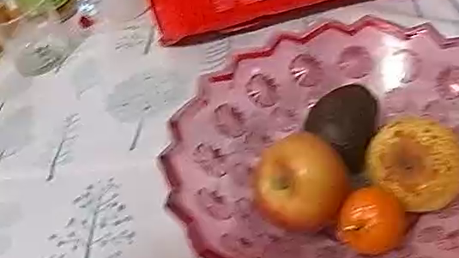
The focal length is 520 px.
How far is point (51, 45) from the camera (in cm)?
60.5
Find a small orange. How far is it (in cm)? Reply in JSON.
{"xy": [371, 219], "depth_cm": 32.4}
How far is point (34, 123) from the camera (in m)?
0.549
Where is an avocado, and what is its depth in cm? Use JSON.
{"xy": [344, 119], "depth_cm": 37.1}
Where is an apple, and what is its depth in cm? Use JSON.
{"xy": [298, 181], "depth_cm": 32.7}
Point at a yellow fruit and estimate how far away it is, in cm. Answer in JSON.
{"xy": [417, 164], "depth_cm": 32.7}
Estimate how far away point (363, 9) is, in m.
0.544
